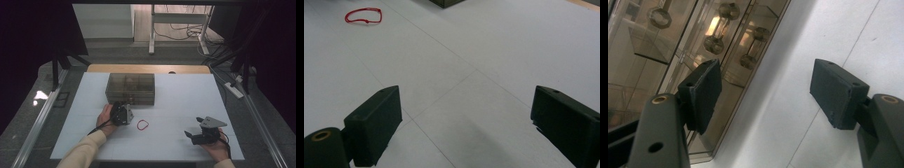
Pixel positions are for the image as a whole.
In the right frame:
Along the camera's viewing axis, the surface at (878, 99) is 2.5 in out.
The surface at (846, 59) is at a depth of 3.8 in.
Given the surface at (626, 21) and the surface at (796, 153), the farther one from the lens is the surface at (796, 153).
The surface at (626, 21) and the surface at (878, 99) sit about 4.8 in from each other.
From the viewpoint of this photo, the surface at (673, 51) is 3.6 in away.
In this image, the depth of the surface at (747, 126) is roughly 5.4 in.
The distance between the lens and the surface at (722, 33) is 4.0 in.
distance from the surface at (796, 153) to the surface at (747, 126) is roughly 1.9 in
